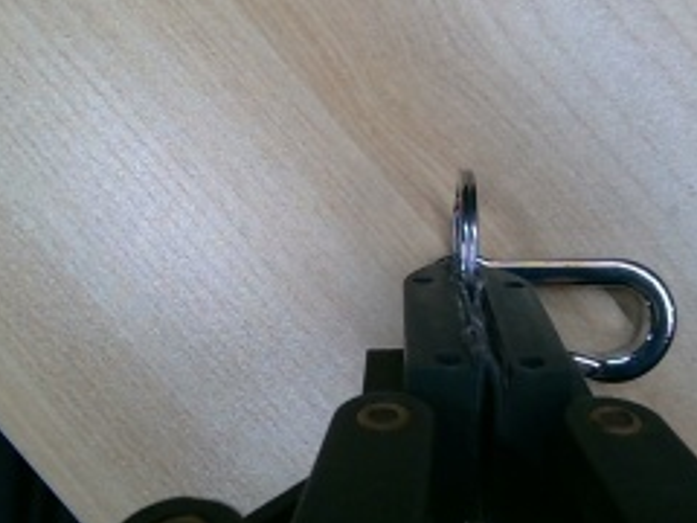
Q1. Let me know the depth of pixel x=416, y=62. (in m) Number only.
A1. 0.123

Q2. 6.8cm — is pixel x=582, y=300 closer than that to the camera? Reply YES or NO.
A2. NO

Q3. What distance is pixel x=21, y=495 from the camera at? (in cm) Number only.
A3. 16.0

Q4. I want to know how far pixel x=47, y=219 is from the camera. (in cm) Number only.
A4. 13.2

